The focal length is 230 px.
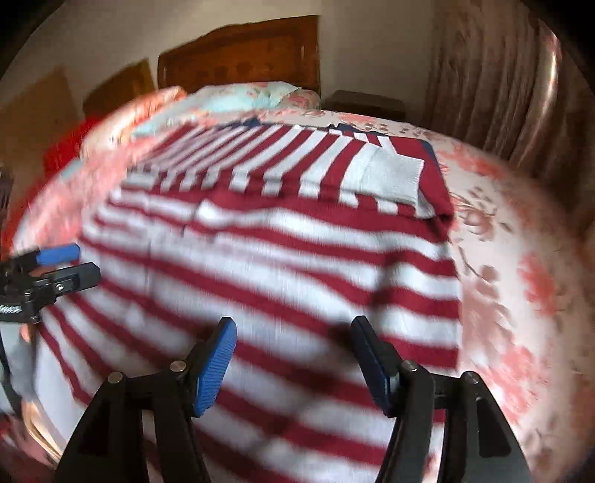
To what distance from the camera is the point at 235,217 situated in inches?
7.18

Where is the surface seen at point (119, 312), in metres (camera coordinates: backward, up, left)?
(-0.135, -0.043, 0.134)

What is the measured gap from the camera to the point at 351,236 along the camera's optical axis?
16.4cm

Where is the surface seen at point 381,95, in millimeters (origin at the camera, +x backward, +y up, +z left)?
(-1213, 1133, -613)

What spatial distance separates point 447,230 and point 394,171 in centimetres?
7.7

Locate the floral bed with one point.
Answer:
(521, 260)

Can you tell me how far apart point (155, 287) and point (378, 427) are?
0.556 ft

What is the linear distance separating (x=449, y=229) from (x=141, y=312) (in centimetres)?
25.5

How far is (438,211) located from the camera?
16.3 centimetres

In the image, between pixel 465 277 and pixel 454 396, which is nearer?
pixel 454 396

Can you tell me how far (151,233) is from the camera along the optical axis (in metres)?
0.179

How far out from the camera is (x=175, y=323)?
0.129 m

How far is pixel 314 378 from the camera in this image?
10.9 centimetres

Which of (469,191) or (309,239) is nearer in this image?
(309,239)

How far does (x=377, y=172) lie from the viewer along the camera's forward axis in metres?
0.194

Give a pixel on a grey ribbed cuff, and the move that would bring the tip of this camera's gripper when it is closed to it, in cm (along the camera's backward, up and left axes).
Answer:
(394, 178), offset (-6.0, 10.9, -9.3)

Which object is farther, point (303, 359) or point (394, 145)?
point (394, 145)

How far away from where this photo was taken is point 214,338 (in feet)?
0.312

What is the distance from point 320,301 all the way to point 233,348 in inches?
2.27
